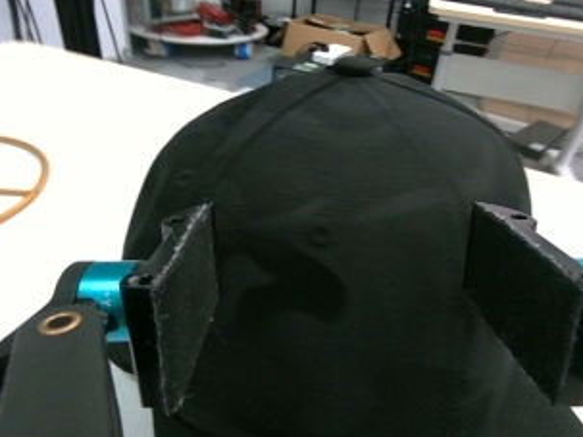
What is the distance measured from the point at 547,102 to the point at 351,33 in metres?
1.18

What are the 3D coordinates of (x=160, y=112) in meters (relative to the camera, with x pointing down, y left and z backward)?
(-0.106, 0.130, -0.418)

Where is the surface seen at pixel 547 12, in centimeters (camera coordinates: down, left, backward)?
(-63.9, -79.5, -126.5)

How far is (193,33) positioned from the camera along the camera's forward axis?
8.884 feet

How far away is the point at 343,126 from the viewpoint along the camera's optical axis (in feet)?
0.45

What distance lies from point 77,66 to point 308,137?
0.48 metres

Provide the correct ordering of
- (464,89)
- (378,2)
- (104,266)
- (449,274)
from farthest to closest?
(378,2) > (464,89) > (449,274) > (104,266)

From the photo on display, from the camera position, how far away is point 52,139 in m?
0.35

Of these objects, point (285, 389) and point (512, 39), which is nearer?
point (285, 389)

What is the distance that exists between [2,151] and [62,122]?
64 mm

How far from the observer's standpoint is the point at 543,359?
7.4cm

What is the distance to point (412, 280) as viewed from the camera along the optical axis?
121mm

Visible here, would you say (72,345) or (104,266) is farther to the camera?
(104,266)

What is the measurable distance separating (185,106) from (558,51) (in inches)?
80.93

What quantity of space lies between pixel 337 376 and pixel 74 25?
1.45 m

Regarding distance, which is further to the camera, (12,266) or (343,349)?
(12,266)

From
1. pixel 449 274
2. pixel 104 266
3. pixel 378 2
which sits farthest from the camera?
pixel 378 2

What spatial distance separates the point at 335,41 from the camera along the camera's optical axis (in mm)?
2318

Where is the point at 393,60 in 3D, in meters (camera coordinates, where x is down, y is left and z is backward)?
(-0.981, -0.635, -2.571)

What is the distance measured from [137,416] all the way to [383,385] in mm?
108

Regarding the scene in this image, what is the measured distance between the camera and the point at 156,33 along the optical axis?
8.572 feet

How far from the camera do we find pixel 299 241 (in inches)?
4.95

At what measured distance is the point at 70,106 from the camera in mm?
412
